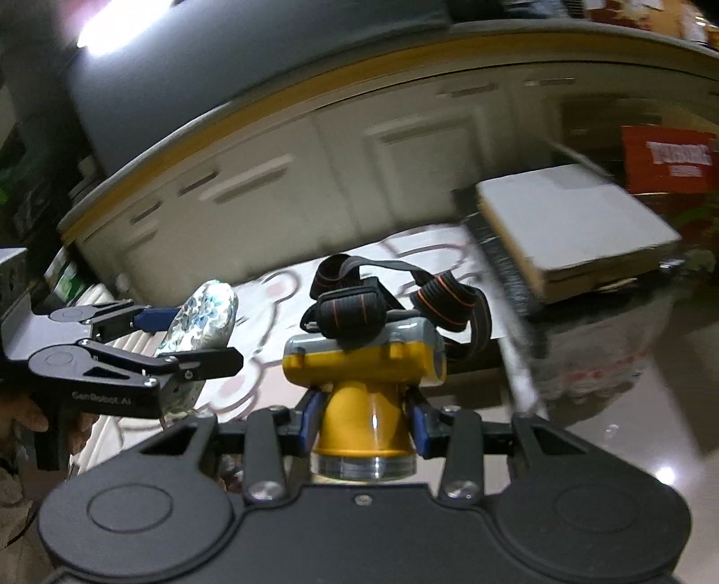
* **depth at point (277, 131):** 52.5 centimeters
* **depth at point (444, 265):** 53.5 centimeters
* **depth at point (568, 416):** 42.4 centimeters
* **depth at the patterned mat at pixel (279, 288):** 64.4 centimeters
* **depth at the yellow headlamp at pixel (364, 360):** 11.5 centimeters
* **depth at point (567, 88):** 43.5 centimeters
